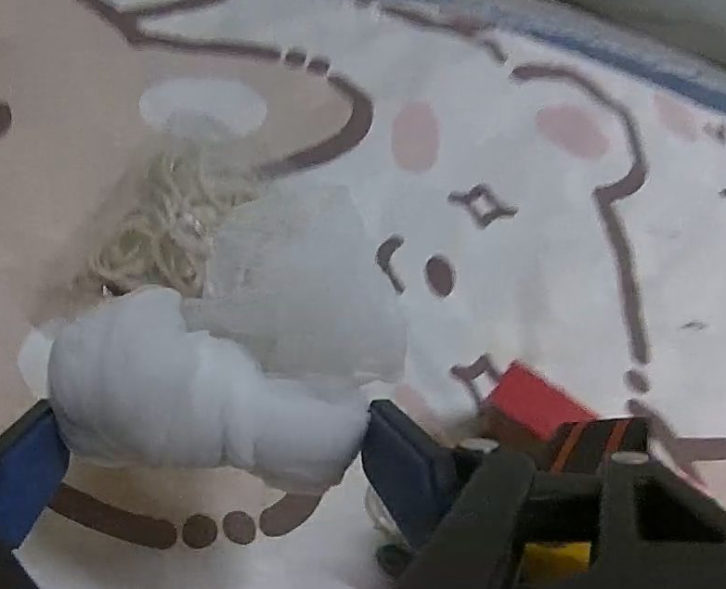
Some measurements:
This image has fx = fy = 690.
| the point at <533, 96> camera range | 41.4 cm. |
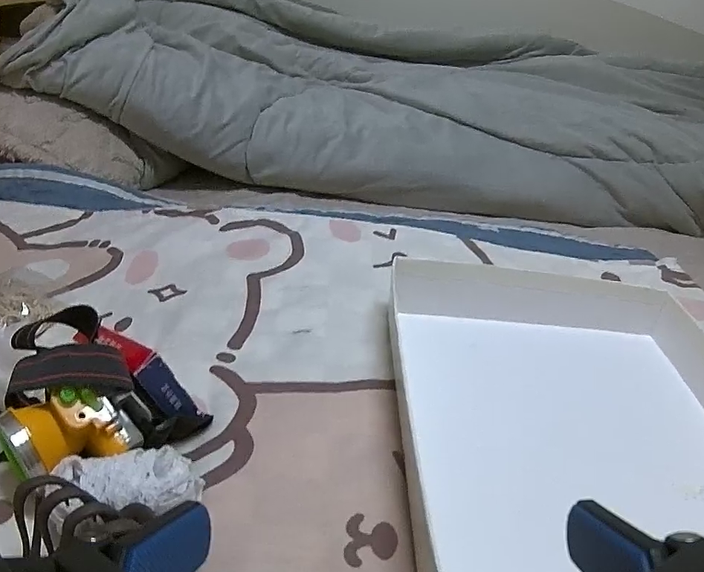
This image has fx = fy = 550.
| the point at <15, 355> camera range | 33.7 cm. |
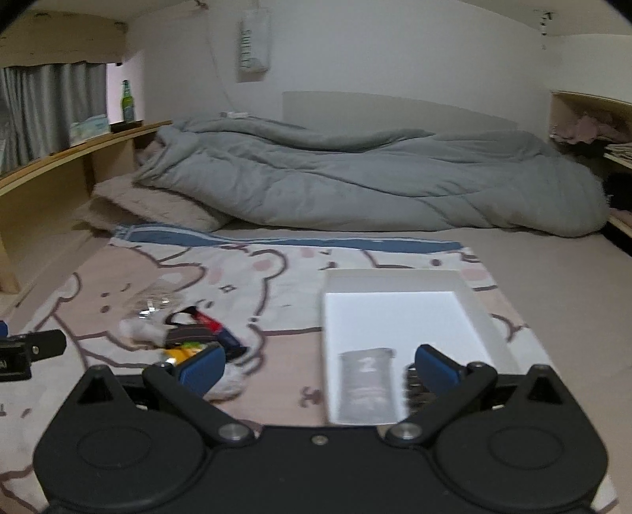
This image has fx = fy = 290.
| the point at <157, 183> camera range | 72.6 cm. |
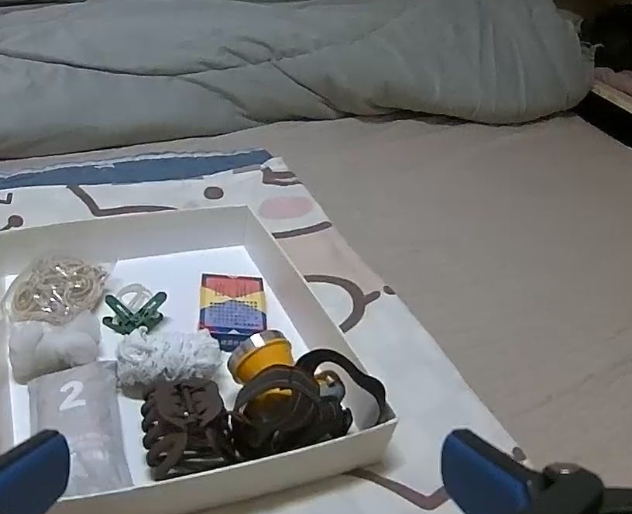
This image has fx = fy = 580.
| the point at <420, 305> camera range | 61.0 cm. |
